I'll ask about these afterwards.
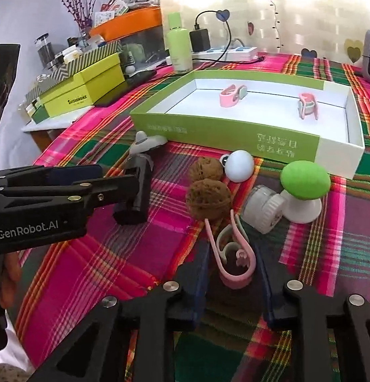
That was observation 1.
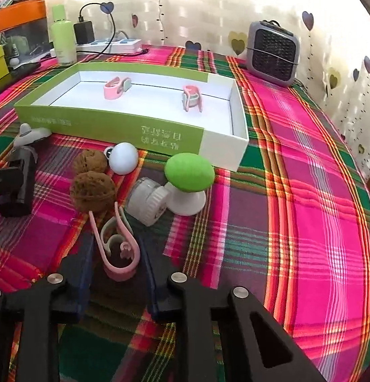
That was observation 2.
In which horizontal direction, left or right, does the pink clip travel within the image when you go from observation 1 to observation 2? left
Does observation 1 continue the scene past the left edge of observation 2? yes
